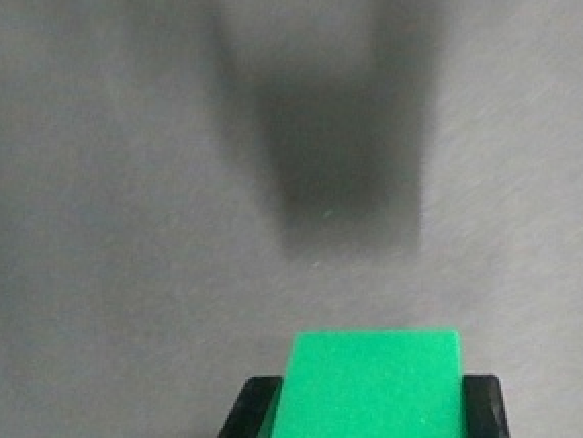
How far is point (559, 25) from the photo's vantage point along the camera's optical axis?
170mm

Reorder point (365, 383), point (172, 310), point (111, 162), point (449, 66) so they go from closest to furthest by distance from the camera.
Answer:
point (365, 383)
point (449, 66)
point (111, 162)
point (172, 310)

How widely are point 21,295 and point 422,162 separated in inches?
4.52

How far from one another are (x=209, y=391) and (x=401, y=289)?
67 mm

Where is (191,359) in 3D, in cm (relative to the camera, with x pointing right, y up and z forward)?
(-2.7, -3.9, 23.6)

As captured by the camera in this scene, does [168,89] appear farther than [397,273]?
No

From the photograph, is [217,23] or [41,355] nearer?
[217,23]

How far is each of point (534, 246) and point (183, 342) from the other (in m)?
0.101

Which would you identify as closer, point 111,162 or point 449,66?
point 449,66

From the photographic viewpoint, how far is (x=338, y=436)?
0.142 metres

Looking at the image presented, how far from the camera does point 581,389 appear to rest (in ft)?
0.748

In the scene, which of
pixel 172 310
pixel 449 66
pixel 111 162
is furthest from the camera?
pixel 172 310

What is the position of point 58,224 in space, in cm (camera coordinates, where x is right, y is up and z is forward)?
(-5.8, -0.1, 21.5)

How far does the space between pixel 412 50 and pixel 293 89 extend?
0.029 m

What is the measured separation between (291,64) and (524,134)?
0.191ft

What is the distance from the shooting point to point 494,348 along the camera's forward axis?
223mm

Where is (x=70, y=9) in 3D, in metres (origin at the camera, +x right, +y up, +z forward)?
(-0.048, 0.047, 0.183)

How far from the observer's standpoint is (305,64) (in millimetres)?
183

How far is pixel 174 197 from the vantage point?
0.207m

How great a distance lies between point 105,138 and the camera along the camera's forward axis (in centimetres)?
20.0

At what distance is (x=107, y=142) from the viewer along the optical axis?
0.658 ft

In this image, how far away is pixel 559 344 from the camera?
22.0 centimetres

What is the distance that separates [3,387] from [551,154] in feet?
0.557
